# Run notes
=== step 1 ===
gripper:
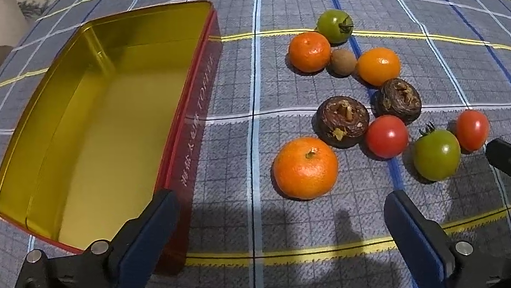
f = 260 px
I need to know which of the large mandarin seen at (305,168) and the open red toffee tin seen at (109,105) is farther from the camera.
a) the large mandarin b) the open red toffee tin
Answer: b
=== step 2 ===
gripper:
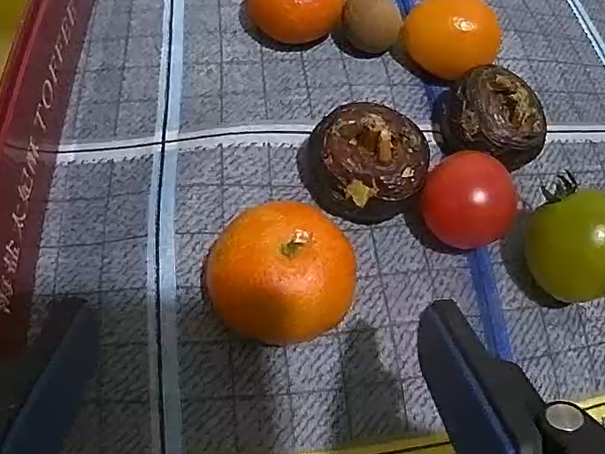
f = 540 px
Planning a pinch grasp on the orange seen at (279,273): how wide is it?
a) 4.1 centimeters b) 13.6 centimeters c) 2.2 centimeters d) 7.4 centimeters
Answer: a
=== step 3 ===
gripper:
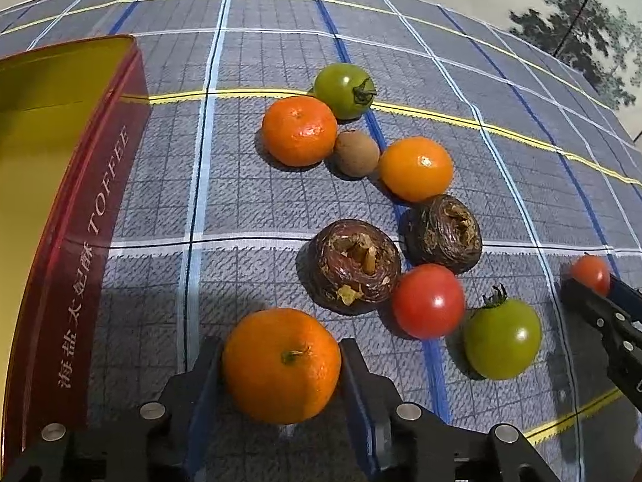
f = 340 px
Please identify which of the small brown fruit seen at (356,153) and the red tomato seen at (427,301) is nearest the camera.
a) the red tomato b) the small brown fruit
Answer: a
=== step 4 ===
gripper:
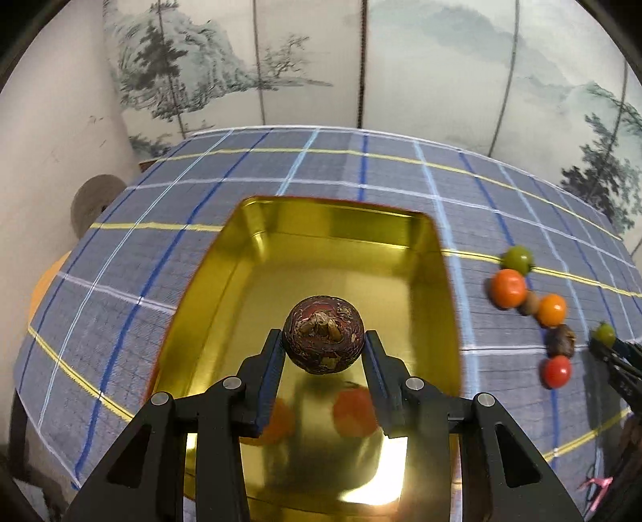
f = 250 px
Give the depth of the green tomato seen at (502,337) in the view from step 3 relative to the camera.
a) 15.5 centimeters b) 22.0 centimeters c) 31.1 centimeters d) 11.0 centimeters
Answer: d
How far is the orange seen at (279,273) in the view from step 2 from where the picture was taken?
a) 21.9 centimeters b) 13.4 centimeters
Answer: b
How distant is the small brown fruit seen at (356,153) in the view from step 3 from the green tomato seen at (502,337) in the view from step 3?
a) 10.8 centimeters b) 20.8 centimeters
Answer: a
